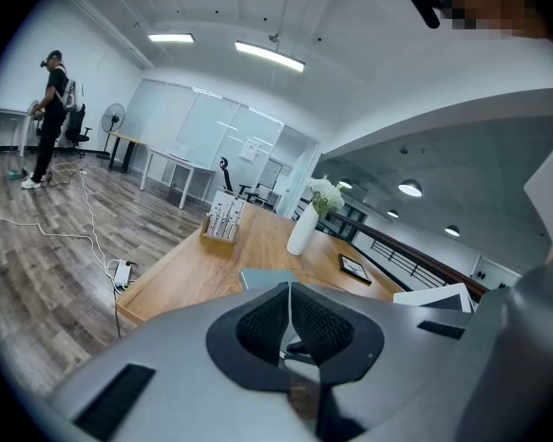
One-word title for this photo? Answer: Office
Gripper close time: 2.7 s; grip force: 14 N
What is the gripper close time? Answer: The gripper close time is 2.7 s.
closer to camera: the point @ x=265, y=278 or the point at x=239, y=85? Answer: That's the point @ x=265, y=278.
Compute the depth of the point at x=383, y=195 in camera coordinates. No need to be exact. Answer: It's 4.6 m away.
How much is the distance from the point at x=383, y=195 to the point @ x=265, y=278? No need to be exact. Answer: 6.0 m or so.
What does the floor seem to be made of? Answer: Wood planks
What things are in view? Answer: Tables, vase, flowers, fan, person, lights, chairs
